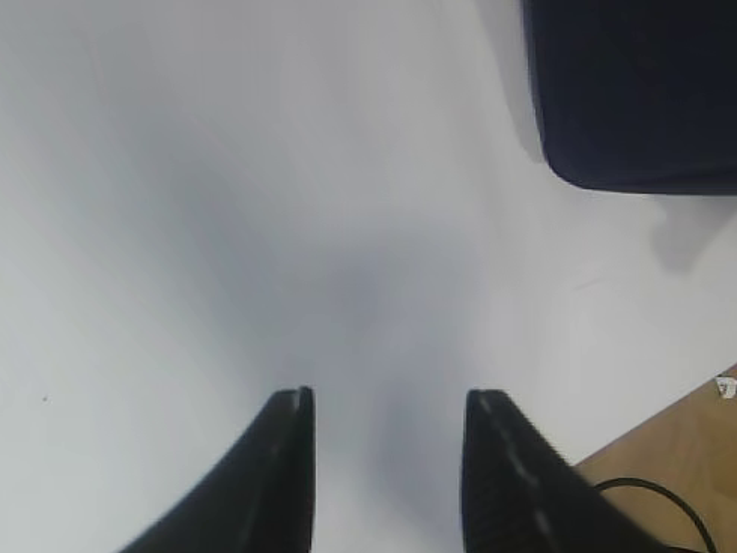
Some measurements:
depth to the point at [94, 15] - 24.5 cm
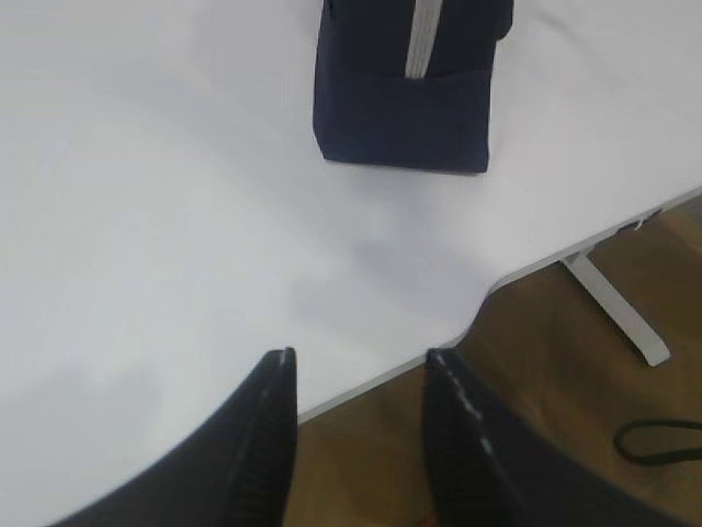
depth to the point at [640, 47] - 59.1 cm
